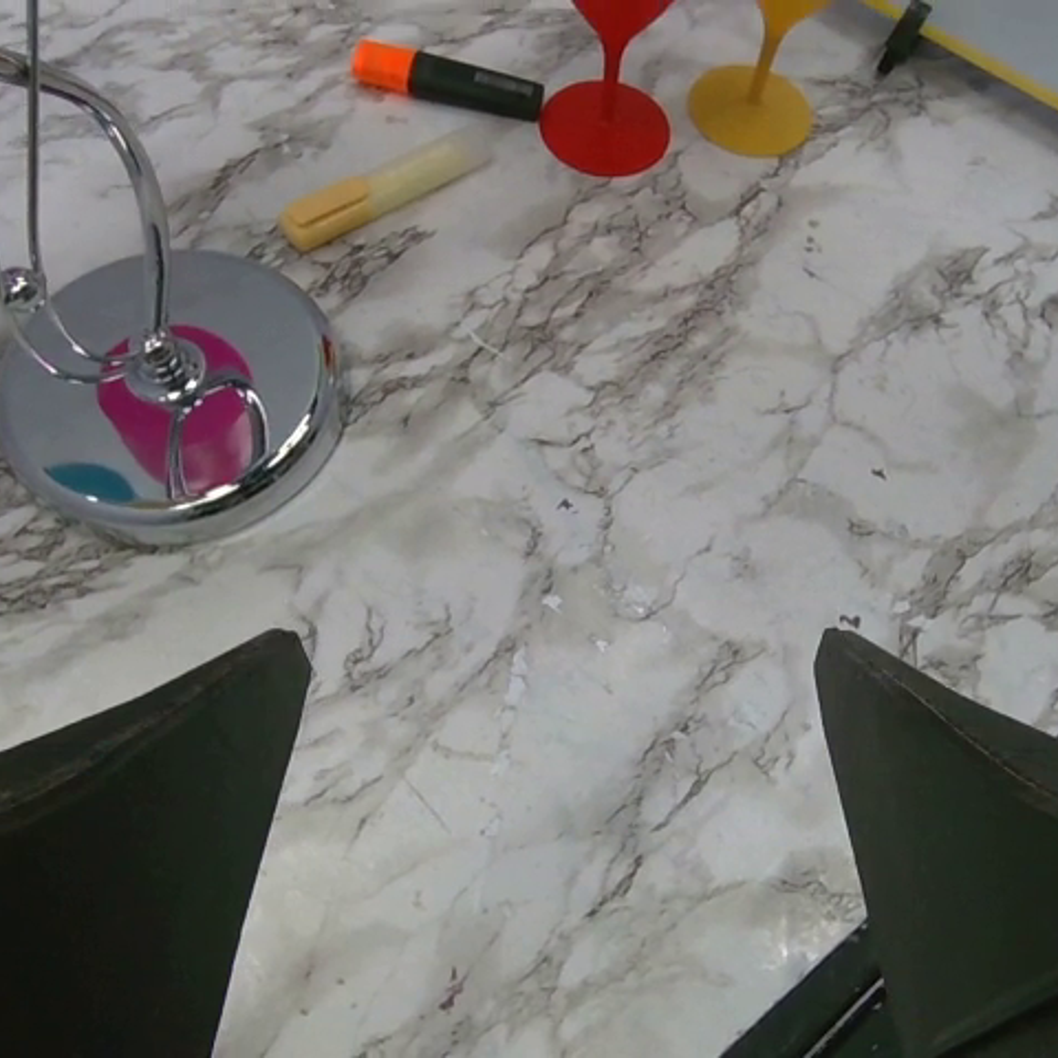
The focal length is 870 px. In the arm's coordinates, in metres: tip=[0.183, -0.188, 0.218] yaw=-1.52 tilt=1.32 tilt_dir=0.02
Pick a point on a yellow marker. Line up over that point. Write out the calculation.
Yellow marker: at (336, 210)
Going straight down, the gripper lands at: (525, 817)
Error right in the image ≈ -0.104 m
Error up in the image ≈ 0.287 m
Image right, in the arm's axes = (cos(yaw), sin(yaw)) = (cos(-1.52), sin(-1.52)) = (0.051, -0.999)
Image up, in the arm's axes = (-sin(yaw), cos(yaw)) = (0.999, 0.051)
Move = error right × image right + error up × image up = -0.104 × (0.051, -0.999) + 0.287 × (0.999, 0.051) = (0.281, 0.119) m
Goal = tip + move = (0.183, -0.188) + (0.281, 0.119) = (0.464, -0.069) m
Distance to move = √(0.281² + 0.119²) = 0.305 m
Already lined up (within 0.02 m)? 0.305 ≥ 0.02, so no
